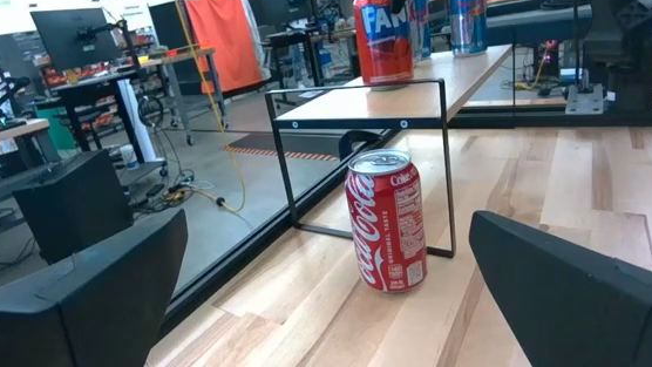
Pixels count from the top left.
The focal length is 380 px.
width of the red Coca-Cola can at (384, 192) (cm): 6.0
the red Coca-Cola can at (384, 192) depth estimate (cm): 30.9
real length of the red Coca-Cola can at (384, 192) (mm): 126
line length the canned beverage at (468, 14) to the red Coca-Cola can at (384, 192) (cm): 41.0
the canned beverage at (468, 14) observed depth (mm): 574
